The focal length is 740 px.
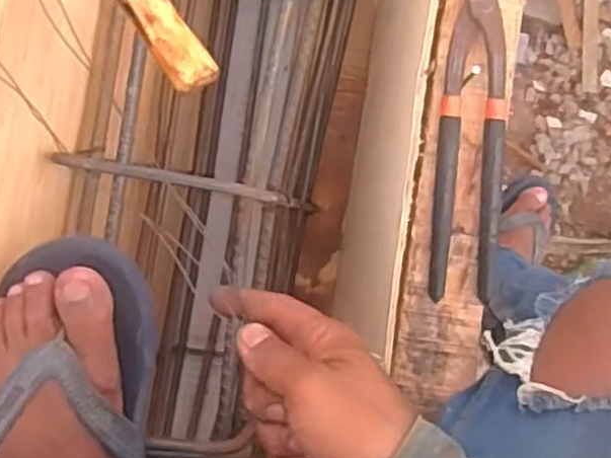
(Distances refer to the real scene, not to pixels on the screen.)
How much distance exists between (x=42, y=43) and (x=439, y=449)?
34.2 centimetres

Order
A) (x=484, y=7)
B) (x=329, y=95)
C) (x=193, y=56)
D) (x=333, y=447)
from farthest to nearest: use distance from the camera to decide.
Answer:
(x=329, y=95) > (x=484, y=7) > (x=193, y=56) > (x=333, y=447)

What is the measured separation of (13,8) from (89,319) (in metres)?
0.182

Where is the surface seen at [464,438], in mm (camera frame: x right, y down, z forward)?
(92, 121, 425)

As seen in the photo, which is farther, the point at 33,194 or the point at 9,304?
the point at 33,194

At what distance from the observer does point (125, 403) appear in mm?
457

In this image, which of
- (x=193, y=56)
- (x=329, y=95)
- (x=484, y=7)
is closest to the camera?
(x=193, y=56)

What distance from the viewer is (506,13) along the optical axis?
0.473 meters

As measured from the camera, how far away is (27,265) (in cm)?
44.3

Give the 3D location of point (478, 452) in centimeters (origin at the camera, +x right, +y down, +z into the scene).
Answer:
(9.8, 12.6, 41.5)

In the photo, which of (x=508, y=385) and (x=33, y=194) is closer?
(x=508, y=385)

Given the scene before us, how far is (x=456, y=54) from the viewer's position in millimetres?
468

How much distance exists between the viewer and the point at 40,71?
47.8cm

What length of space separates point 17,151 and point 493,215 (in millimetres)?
296

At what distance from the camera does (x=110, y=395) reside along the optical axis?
439 millimetres

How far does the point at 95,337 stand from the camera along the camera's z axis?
431 mm

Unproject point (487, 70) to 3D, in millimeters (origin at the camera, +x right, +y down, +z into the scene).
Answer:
(118, -102, 463)

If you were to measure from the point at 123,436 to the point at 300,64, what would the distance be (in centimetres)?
48.8

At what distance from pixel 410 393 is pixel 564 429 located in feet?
0.359

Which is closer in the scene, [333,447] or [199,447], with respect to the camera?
[333,447]

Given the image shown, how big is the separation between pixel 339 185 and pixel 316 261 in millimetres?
103

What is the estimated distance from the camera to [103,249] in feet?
1.442

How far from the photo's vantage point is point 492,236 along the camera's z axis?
461 mm
